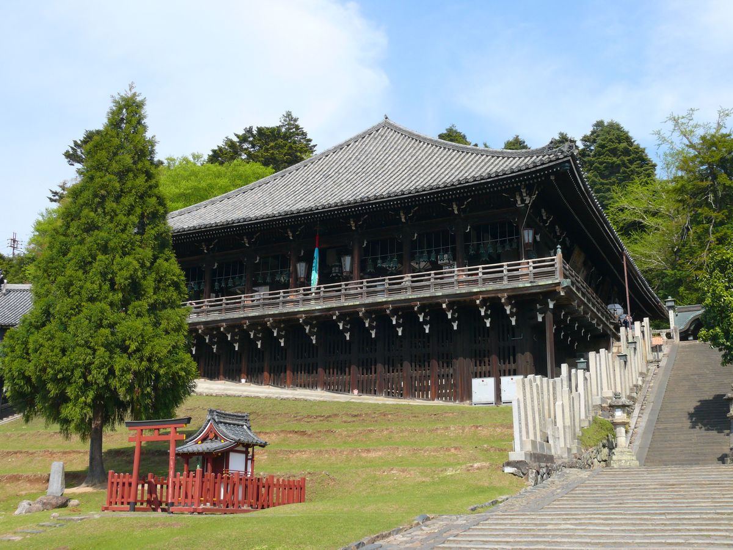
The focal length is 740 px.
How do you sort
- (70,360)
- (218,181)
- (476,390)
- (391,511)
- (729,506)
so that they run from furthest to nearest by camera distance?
(218,181)
(476,390)
(70,360)
(391,511)
(729,506)

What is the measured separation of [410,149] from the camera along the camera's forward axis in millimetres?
36969

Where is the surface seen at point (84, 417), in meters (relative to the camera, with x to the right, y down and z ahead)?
(-7.56, 3.82, 19.92)

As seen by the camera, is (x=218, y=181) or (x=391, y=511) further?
(x=218, y=181)

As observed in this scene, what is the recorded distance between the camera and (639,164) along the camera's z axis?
72250mm

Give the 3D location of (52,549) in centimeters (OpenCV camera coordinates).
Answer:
(-495, 433, 1173)

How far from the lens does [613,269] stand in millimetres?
39688

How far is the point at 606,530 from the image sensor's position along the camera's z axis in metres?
9.91

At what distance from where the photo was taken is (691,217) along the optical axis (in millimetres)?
51500

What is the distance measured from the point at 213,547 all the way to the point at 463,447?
9244 mm

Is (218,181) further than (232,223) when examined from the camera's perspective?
Yes

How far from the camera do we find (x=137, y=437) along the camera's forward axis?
55.3 feet

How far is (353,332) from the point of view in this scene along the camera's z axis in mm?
31312

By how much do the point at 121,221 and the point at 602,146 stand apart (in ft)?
204

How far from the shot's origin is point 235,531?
1173 cm

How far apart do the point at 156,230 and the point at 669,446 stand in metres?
16.2

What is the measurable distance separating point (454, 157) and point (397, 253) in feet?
18.0

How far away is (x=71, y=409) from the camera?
19.7 meters

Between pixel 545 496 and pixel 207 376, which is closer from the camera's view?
pixel 545 496

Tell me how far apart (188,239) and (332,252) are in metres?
7.06

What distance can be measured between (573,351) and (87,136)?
130 feet

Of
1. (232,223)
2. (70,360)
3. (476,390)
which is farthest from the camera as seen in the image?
(232,223)

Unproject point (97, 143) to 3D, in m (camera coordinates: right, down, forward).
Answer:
(-8.06, -3.93, 22.27)
